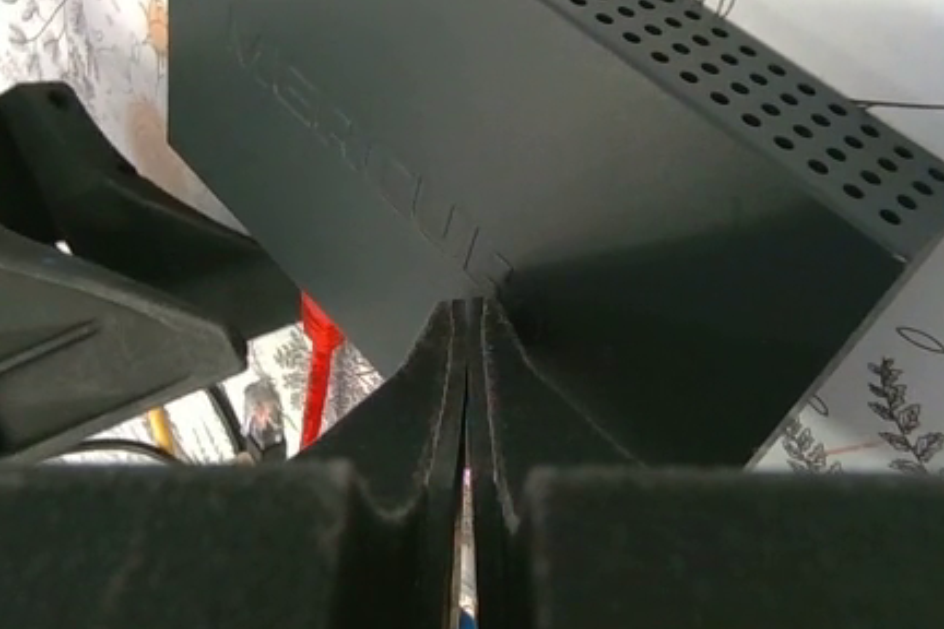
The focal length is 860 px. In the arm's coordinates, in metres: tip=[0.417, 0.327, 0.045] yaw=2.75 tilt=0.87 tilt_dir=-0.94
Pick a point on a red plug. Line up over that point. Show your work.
Red plug: pixel (315, 396)
Going straight down, the gripper lands at: (579, 261)
Error right in the picture ≈ -0.086 m
Error up in the picture ≈ -0.075 m
Picture right, in the arm's axes = (cos(yaw), sin(yaw)) = (cos(2.75), sin(2.75)) = (-0.924, 0.382)
Picture up, in the arm's axes = (-sin(yaw), cos(yaw)) = (-0.382, -0.924)
Move = error right · picture right + error up · picture up = -0.086 · (-0.924, 0.382) + (-0.075) · (-0.382, -0.924) = (0.108, 0.036) m
Target = tip + move = (0.417, 0.327) + (0.108, 0.036) = (0.525, 0.363) m
Distance to move = √(0.108² + 0.036²) = 0.114 m
Lined up already (within 0.02 m)? 0.114 ≥ 0.02, so no
